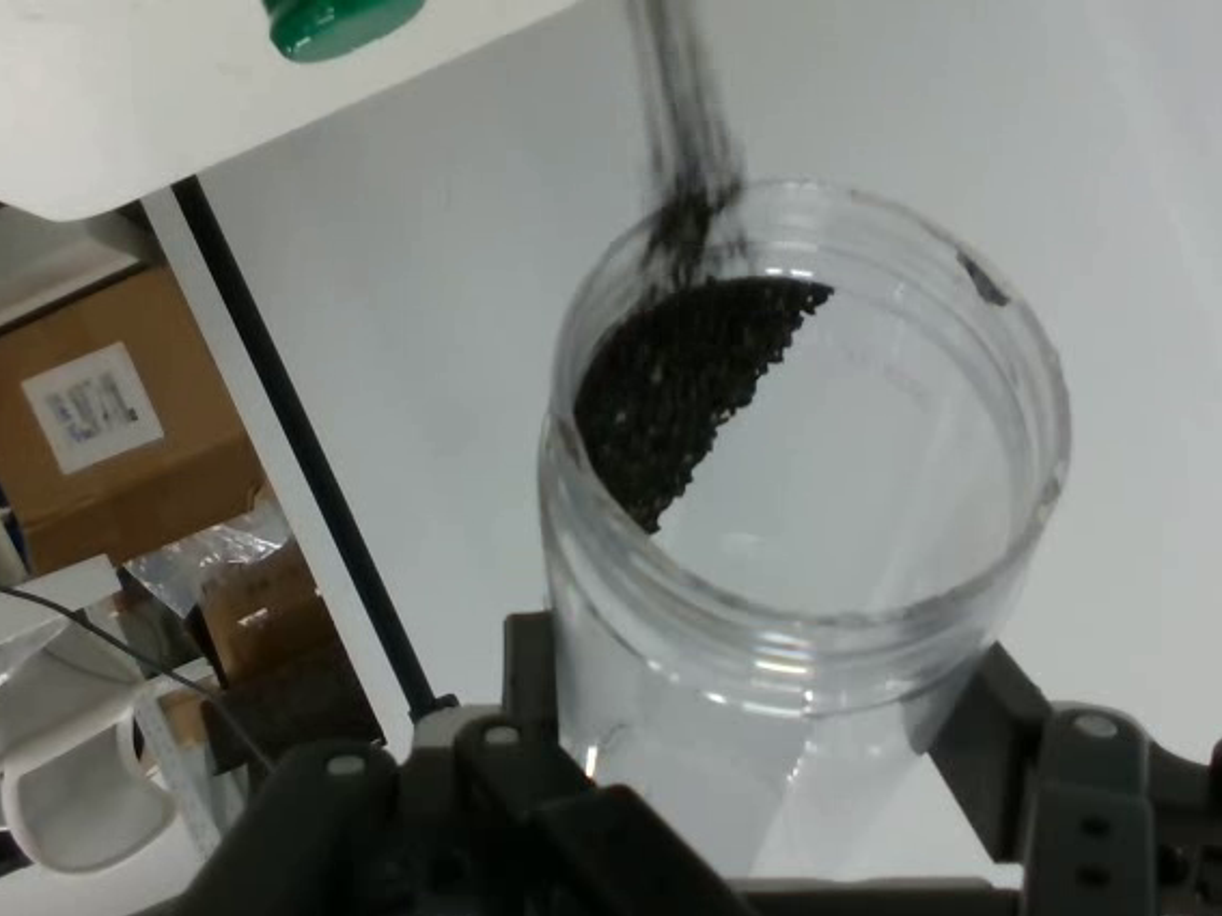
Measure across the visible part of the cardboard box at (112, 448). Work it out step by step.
Actual size: about 23.4 cm
Endpoints: (52, 314), (157, 546)
Size in the image = sqrt((157 - 52)^2 + (546 - 314)^2) = 255 px
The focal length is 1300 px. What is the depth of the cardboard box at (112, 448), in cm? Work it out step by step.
Distance from the camera = focal length * actual size / size in the image = 1300 * 23.4 / 255 = 119.3 cm
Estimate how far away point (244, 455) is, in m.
1.221
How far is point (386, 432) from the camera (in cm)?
105.1
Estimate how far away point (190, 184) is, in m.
0.840
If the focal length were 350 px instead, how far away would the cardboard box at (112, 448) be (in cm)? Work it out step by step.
Distance from the camera = focal length * actual size / size in the image = 350 * 23.4 / 255 = 32.1 cm
